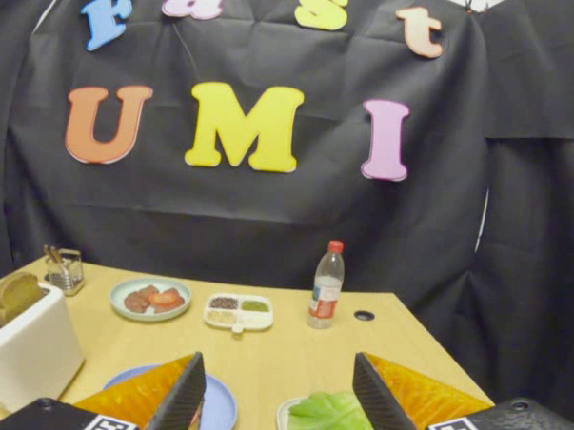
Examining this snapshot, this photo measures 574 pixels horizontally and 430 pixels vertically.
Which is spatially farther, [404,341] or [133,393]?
[404,341]

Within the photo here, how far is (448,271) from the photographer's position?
994mm

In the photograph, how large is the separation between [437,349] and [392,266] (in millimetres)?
499

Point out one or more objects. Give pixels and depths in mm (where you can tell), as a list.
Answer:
- leafy greens (327, 420): 329 mm
- toaster (17, 353)

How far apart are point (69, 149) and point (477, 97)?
4.780ft

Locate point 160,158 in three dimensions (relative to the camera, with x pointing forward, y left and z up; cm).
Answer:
(89.2, 39.7, 20.5)

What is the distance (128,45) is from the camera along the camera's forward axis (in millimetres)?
790

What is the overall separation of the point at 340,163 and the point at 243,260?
18.53 inches

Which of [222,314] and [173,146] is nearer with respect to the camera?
[222,314]

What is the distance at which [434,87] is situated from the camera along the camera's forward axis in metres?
0.883

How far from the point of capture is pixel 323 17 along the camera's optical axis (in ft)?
2.740

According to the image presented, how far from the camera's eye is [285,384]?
44.2 centimetres

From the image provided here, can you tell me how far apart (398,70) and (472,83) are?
0.306 meters

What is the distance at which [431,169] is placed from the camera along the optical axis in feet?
3.164

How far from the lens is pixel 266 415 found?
0.358 metres

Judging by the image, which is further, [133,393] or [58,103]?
[58,103]

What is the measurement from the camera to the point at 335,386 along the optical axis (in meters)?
0.443

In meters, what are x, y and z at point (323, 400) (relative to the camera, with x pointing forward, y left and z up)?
(0.382, -0.054, -0.322)
